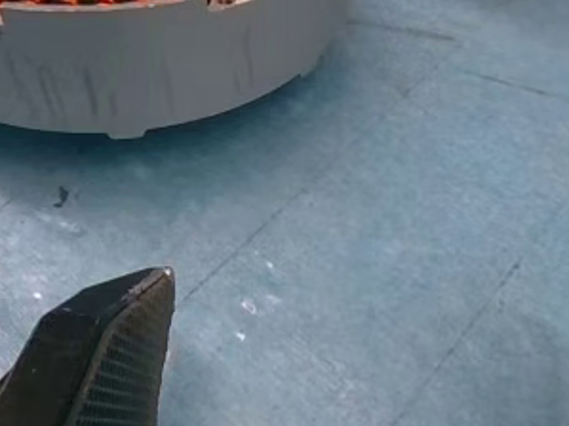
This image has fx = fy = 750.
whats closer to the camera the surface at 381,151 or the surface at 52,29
surface at 52,29
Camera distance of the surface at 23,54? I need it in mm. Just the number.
114
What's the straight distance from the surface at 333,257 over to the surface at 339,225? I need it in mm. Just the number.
7
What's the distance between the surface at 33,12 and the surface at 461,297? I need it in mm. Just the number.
78
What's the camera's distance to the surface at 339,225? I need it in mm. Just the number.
127
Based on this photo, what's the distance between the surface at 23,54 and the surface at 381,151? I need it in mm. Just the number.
63
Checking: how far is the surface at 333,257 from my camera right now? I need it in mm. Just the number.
123
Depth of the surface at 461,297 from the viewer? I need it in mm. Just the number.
120
